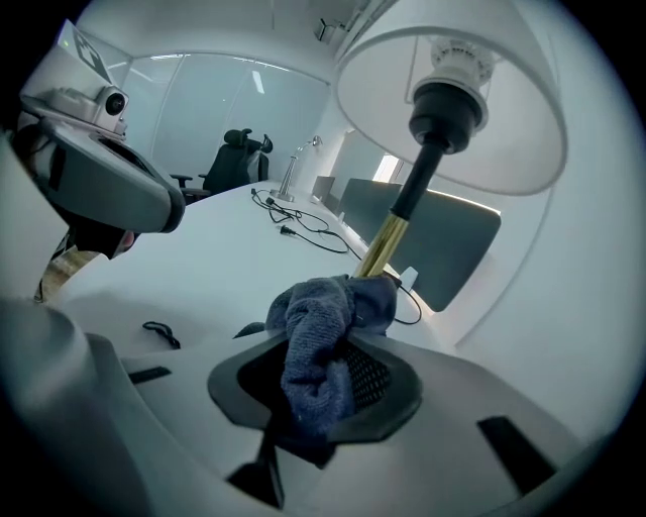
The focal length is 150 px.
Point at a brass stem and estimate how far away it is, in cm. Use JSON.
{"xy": [382, 248], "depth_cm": 10.9}
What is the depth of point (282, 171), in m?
2.043
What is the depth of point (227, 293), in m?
0.167
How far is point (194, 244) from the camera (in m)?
0.213
